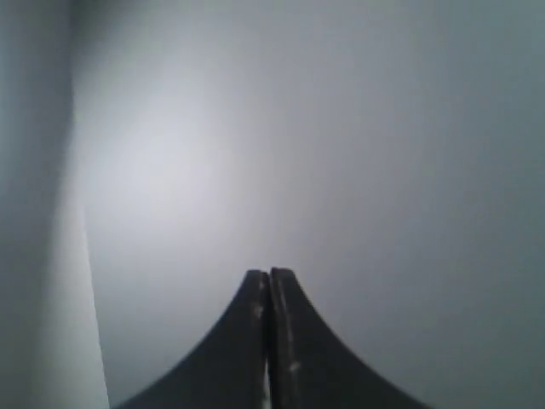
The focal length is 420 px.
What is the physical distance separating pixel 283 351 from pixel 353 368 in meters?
0.014

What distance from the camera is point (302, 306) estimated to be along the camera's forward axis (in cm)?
9.5

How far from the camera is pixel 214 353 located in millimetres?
75

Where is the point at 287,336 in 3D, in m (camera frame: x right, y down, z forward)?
(0.003, 0.029, 0.081)

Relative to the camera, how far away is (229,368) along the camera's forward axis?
0.229ft

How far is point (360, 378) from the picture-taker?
68mm

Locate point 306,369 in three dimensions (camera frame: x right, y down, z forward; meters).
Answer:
(0.006, 0.030, 0.070)

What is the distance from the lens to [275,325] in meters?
0.093

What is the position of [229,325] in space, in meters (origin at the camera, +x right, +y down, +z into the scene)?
(-0.008, 0.028, 0.085)

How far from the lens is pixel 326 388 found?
64 mm

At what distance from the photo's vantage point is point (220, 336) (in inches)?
3.17

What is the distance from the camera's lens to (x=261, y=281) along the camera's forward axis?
4.17 inches

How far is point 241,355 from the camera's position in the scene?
0.074m
